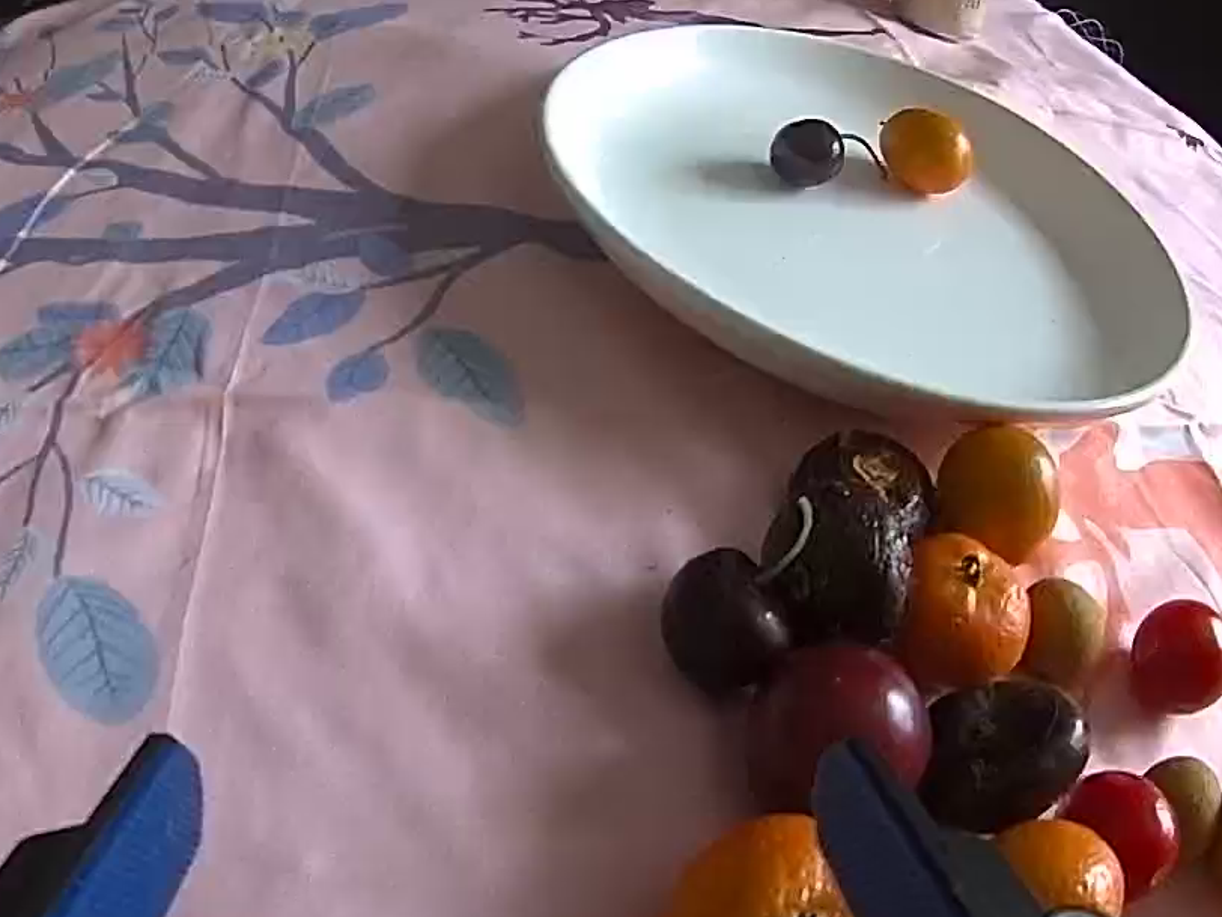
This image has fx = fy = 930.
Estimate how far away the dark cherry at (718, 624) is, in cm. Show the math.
Real size: about 2.5 cm
Edge pixels: (669, 652), (771, 596)
Apparent size = sqrt((771 - 669)^2 + (652 - 596)^2) = 116 px
Depth = focal length * real size / apparent size = 930 * 2.5 / 116 = 20.0 cm
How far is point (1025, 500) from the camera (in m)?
0.21
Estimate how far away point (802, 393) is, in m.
0.27
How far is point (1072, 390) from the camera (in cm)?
26.6
